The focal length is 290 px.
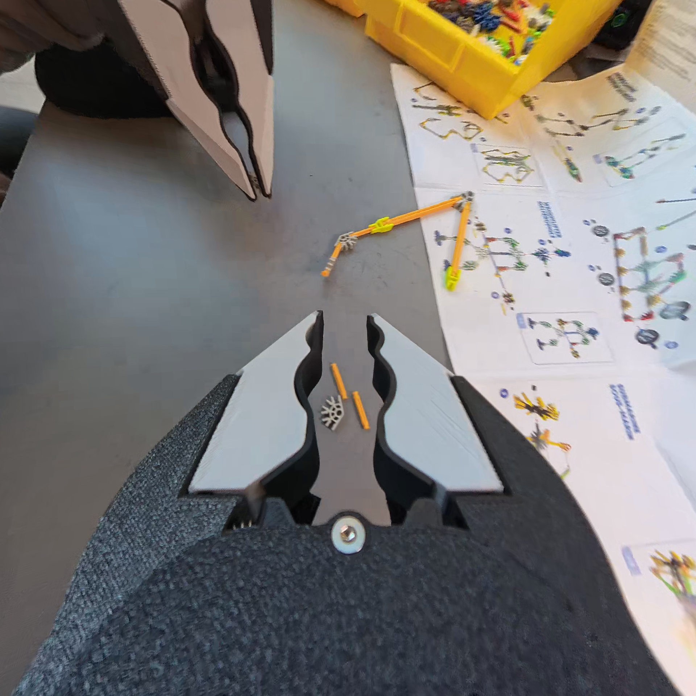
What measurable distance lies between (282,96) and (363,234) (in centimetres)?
18.5

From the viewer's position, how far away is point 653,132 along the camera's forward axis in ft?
0.977

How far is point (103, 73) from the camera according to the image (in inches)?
9.52

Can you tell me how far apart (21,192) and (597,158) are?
535 mm

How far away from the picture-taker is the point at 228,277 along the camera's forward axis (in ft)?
0.715

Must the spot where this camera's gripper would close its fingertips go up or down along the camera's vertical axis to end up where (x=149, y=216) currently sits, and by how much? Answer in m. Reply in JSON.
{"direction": "up", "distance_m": 0.088}

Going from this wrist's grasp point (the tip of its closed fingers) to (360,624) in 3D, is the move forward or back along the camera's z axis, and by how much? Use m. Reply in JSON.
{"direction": "back", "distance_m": 0.111}

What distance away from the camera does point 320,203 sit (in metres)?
0.254

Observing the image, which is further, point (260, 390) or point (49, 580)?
point (49, 580)

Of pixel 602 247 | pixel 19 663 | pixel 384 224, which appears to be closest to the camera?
pixel 19 663

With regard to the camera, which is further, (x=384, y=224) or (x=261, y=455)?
(x=384, y=224)

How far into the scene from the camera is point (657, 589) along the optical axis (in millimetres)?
171

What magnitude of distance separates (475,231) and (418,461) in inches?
10.09

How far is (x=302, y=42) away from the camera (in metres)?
0.331

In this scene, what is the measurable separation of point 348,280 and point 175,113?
0.144 metres

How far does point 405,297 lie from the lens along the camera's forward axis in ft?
0.758

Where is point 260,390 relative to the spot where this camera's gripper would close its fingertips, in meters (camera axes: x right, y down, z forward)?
(-0.027, 0.027, -0.063)

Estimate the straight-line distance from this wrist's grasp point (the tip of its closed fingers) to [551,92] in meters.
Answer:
0.437

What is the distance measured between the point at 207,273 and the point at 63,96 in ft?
0.674

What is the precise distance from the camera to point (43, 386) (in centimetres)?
17.7

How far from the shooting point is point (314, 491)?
175 mm

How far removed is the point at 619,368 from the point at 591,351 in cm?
2.4

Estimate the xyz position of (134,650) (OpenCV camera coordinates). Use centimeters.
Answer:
(-2.9, 4.1, 4.0)

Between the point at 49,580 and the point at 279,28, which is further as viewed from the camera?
the point at 279,28

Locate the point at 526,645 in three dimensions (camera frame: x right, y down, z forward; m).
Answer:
(0.025, 0.041, 0.040)

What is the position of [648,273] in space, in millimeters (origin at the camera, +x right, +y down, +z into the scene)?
(269, -67, 261)

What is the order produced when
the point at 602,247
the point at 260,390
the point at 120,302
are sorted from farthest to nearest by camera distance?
the point at 602,247 > the point at 120,302 > the point at 260,390
